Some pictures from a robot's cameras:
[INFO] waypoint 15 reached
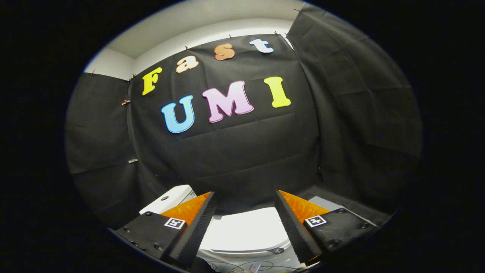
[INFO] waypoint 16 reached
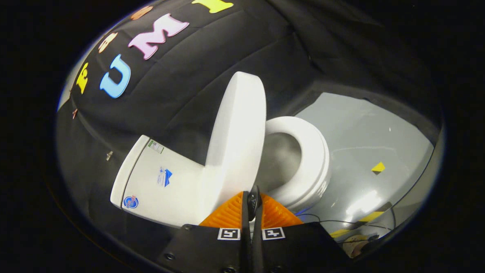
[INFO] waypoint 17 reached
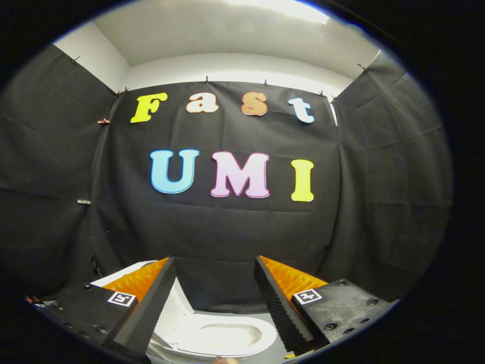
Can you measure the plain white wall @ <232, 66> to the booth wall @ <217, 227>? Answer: 1918 mm
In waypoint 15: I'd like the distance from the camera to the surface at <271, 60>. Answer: 963 mm
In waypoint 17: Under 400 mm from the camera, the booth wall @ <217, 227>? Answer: no
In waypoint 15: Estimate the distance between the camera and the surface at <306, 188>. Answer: 1008 mm
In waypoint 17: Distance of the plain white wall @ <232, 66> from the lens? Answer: 1456 mm
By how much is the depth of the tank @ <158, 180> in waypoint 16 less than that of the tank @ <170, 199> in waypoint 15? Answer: 63 mm
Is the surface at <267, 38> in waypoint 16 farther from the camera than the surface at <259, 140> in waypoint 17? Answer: no
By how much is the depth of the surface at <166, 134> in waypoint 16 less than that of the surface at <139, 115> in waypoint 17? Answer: 257 mm
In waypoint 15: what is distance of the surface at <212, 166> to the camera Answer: 954 mm
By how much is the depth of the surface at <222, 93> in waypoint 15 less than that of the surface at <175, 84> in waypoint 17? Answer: 324 mm
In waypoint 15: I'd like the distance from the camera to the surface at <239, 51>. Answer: 971 mm
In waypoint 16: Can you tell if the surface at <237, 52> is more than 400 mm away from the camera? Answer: yes
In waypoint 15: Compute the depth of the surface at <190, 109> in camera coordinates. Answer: 942 mm
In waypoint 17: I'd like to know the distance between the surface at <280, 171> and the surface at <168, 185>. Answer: 728 mm
